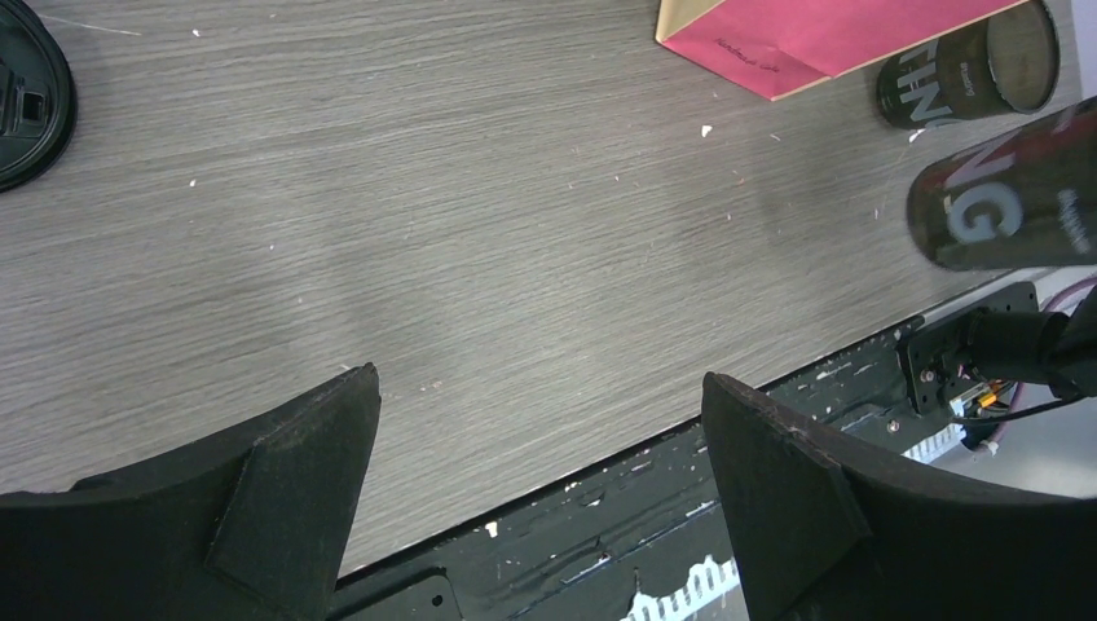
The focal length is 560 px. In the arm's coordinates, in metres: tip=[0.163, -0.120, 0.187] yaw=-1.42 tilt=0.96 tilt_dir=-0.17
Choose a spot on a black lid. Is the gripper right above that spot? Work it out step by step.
Black lid: at (35, 76)
Where the gripper would land: (412, 349)
Offset right in the image ≈ -0.160 m
Offset up in the image ≈ 0.118 m
Image right, in the arm's axes = (cos(yaw), sin(yaw)) = (cos(-1.42), sin(-1.42)) = (0.150, -0.989)
Image up, in the arm's axes = (-sin(yaw), cos(yaw)) = (0.989, 0.150)
Move = offset right × image right + offset up × image up = -0.160 × (0.150, -0.989) + 0.118 × (0.989, 0.150) = (0.093, 0.176) m
Goal = tip + move = (0.163, -0.120) + (0.093, 0.176) = (0.256, 0.056) m
Length of the move = √(0.093² + 0.176²) = 0.199 m
Lined up (within 0.02 m)? 0.199 ≥ 0.02, so no
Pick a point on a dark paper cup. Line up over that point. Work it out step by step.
Dark paper cup: at (977, 74)
Where the gripper would land: (412, 349)
Offset right in the image ≈ 0.365 m
Offset up in the image ≈ 0.185 m
Image right, in the arm's axes = (cos(yaw), sin(yaw)) = (cos(-1.42), sin(-1.42)) = (0.150, -0.989)
Image up, in the arm's axes = (-sin(yaw), cos(yaw)) = (0.989, 0.150)
Move = offset right × image right + offset up × image up = 0.365 × (0.150, -0.989) + 0.185 × (0.989, 0.150) = (0.238, -0.333) m
Goal = tip + move = (0.163, -0.120) + (0.238, -0.333) = (0.401, -0.453) m
Length of the move = √(0.238² + (-0.333)²) = 0.409 m
Lined up already (within 0.02 m)? 0.409 ≥ 0.02, so no
